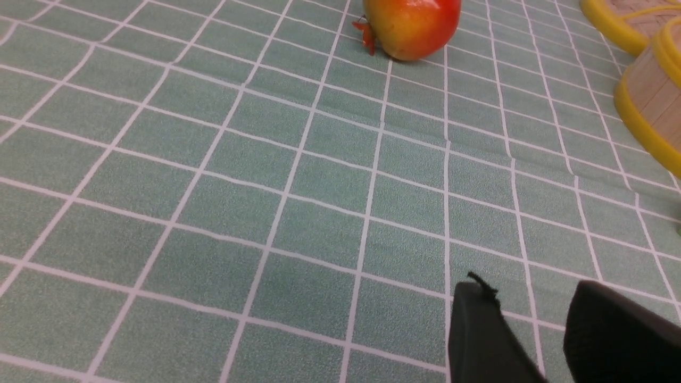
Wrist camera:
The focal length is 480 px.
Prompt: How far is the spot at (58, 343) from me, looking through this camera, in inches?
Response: 7.2 inches, roughly.

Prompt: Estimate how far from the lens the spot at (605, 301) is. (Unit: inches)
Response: 4.1 inches from the camera.

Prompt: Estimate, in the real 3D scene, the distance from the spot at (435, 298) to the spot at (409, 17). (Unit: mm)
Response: Roughly 211 millimetres in a straight line.

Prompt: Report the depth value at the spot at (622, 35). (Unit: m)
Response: About 0.533 metres from the camera.

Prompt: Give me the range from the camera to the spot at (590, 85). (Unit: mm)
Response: Its depth is about 454 millimetres.

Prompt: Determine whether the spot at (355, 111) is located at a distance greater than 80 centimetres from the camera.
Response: No.

